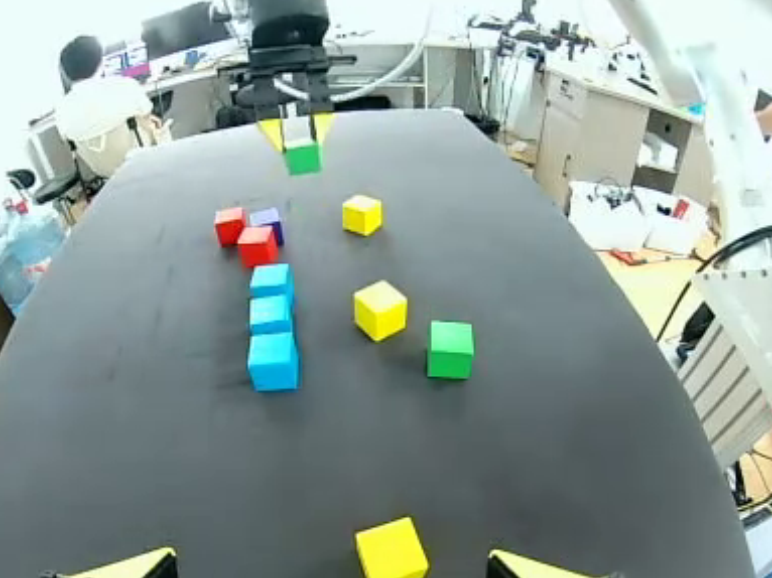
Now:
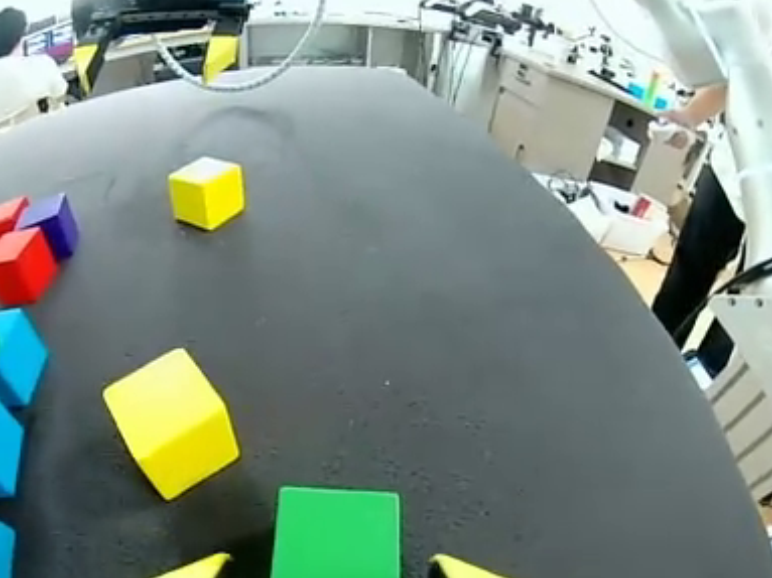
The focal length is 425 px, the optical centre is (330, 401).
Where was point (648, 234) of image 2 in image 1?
[689, 234]
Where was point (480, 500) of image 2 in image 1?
[505, 345]
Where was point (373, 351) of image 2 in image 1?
[456, 291]
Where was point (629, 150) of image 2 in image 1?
[668, 154]
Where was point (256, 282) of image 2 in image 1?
[398, 262]
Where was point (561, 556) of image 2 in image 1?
[543, 369]
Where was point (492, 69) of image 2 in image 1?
[538, 84]
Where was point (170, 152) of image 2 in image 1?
[318, 184]
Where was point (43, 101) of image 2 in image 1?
[132, 120]
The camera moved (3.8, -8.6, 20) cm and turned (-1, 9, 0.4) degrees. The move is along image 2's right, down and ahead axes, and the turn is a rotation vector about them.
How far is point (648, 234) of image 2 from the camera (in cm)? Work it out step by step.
Match in image 1: (689, 234)
Lens distortion: too large to triangulate
Depth by eye ≈ 152.8 cm
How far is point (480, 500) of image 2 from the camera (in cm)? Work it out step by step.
Match in image 1: (505, 345)
Lens distortion: too large to triangulate
Depth by eye ≈ 13.6 cm
